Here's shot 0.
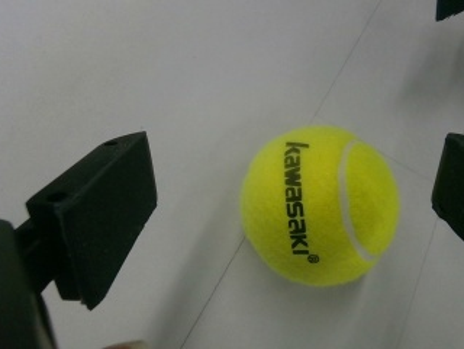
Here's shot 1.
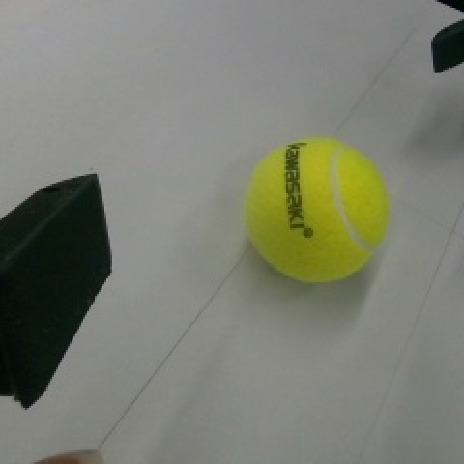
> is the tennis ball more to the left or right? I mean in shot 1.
right
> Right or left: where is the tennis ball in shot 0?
right
